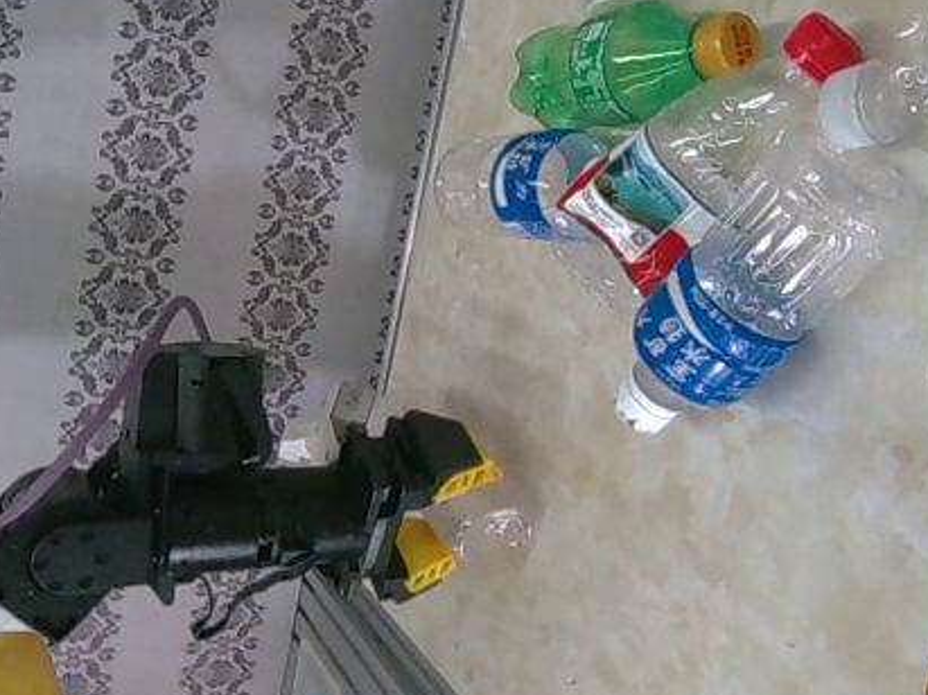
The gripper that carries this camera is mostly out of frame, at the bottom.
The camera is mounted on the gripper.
Could you estimate how far the blue-labelled bottle at (820, 208) is from the fingertips of the gripper? Tell me briefly.
Around 30.0 cm, I'd say.

